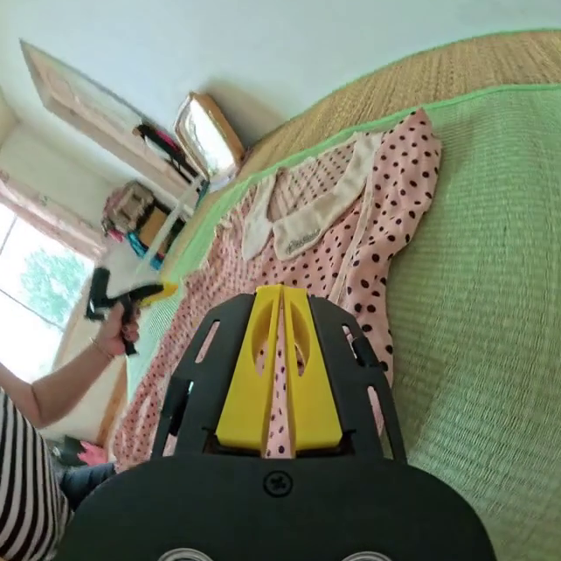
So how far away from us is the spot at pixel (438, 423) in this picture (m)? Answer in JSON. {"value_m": 0.113}
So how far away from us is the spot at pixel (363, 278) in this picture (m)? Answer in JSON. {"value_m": 0.191}
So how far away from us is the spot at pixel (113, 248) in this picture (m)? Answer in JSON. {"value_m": 2.757}
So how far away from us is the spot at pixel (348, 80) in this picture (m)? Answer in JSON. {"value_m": 0.536}
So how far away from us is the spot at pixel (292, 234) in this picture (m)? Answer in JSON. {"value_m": 0.344}
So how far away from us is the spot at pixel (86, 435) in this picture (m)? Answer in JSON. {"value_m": 2.526}
